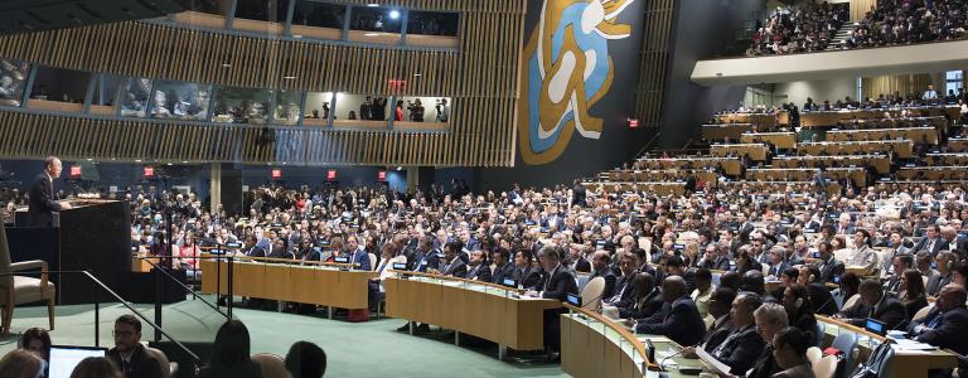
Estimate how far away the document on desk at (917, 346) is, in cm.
657.8
